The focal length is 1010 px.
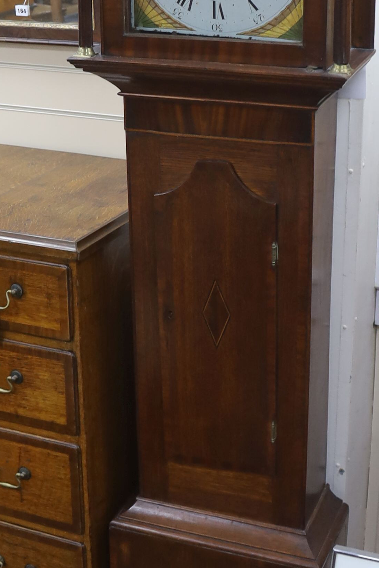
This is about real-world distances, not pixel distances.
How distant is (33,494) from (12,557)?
0.18m

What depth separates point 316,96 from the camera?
1.63 metres

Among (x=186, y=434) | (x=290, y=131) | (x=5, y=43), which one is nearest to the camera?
(x=290, y=131)

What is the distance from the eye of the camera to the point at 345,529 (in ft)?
7.35

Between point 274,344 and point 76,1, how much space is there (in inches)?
37.0

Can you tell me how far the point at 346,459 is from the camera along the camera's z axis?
7.07 feet

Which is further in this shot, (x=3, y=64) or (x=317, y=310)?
(x=3, y=64)

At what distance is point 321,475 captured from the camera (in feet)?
6.89

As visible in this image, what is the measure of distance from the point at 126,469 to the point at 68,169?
2.26 feet

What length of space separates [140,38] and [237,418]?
735mm

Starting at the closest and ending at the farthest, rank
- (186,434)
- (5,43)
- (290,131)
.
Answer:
(290,131) → (186,434) → (5,43)

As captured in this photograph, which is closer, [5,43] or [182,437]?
[182,437]

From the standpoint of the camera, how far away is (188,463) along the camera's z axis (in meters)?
2.03

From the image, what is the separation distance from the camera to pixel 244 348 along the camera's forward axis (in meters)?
1.88

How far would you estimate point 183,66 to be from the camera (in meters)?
1.67

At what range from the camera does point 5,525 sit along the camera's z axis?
2.22 m

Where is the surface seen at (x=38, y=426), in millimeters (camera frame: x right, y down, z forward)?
(-305, 288, 2105)

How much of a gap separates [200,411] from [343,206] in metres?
0.48

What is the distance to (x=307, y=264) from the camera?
1773 mm

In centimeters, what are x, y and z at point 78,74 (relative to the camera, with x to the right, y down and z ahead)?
(-26, -49, 236)

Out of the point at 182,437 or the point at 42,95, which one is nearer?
the point at 182,437

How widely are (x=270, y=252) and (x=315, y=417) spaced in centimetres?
38

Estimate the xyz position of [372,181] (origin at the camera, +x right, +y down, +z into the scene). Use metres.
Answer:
(0.38, -0.21, 2.05)
